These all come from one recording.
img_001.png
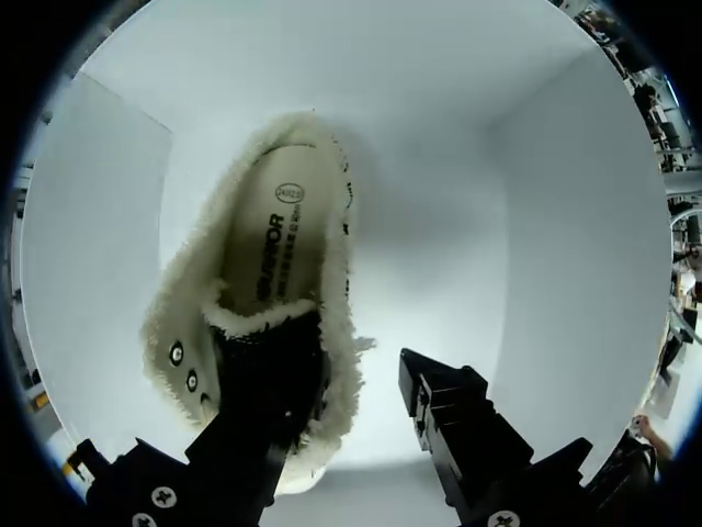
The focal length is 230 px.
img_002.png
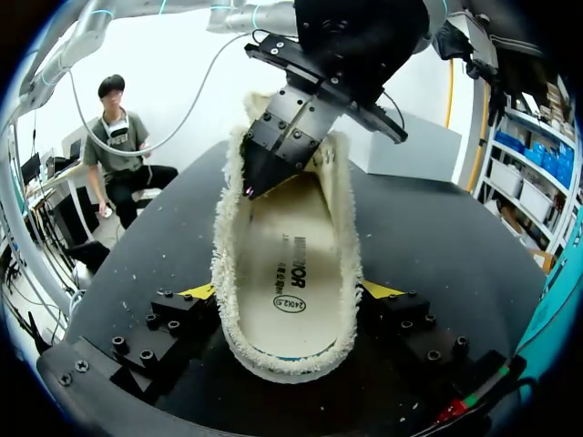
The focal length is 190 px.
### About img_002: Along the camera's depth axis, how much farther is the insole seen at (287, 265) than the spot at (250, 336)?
by 5.0 cm

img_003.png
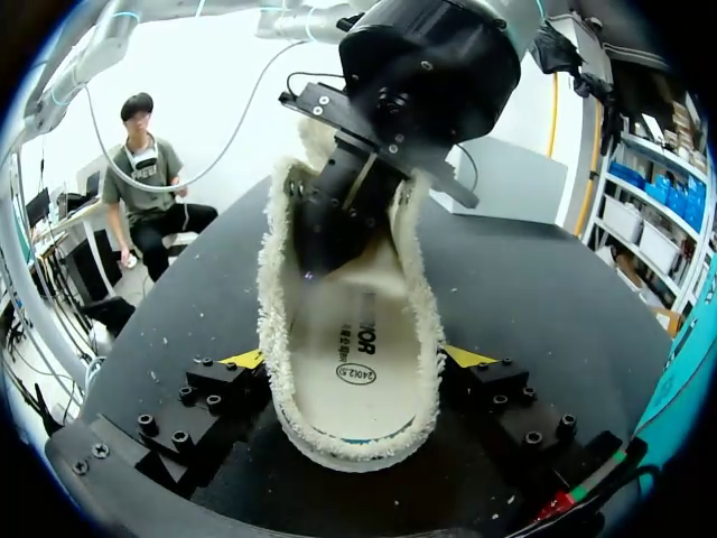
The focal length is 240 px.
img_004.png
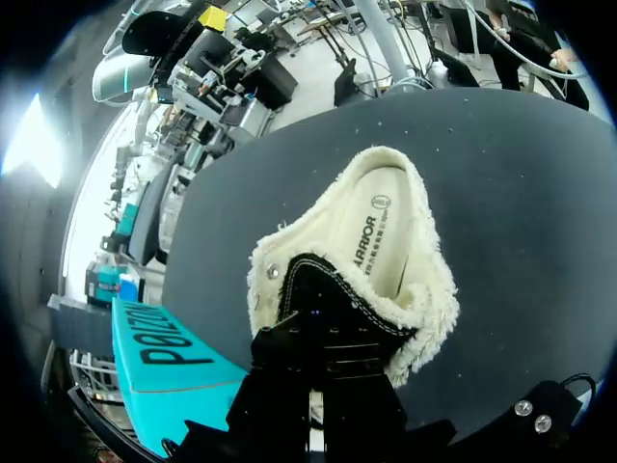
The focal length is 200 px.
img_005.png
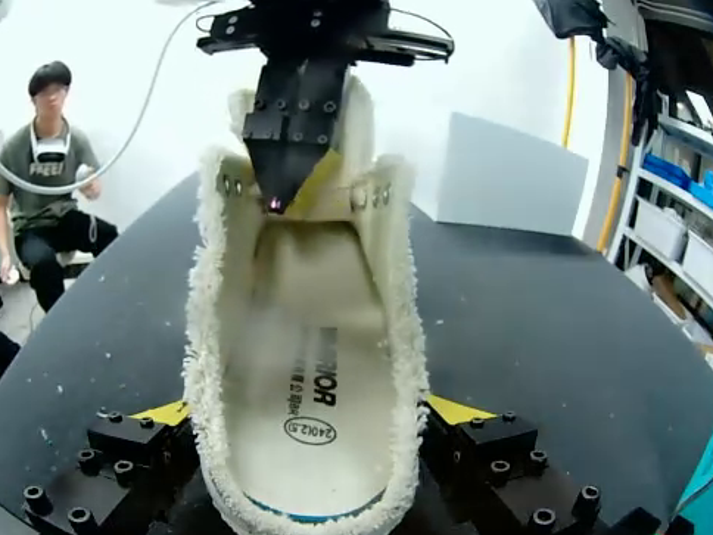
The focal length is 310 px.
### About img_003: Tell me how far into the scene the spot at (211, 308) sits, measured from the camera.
Around 15.7 cm.

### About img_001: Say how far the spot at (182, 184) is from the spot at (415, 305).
My estimate is 19.4 cm.

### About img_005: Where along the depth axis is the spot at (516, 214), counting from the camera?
Looks like 41.0 cm.

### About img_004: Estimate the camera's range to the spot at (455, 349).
Maybe 11.4 cm.

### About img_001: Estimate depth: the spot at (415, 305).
Roughly 15.7 cm from the viewpoint.

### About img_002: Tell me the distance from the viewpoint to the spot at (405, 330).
The camera is 5.7 cm from the spot at (405, 330).

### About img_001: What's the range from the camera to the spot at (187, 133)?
Somewhere near 12.4 cm.

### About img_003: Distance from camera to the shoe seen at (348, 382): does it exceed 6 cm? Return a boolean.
true

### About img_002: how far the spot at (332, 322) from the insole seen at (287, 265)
I get 5.0 cm.

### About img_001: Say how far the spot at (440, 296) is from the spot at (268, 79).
I'd say 19.8 cm.

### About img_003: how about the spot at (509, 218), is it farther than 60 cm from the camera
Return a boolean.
false

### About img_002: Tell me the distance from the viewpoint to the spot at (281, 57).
About 10.0 cm from the camera.

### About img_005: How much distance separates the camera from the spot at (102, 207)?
Looks like 121.6 cm.

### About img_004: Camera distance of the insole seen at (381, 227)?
Depth: 14.8 cm.

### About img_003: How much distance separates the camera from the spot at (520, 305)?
Maybe 17.8 cm.

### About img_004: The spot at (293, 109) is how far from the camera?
About 170.1 cm.

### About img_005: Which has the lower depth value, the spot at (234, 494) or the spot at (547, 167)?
I'd say the spot at (234, 494).

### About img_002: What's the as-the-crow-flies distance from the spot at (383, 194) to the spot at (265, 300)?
My estimate is 26.2 cm.

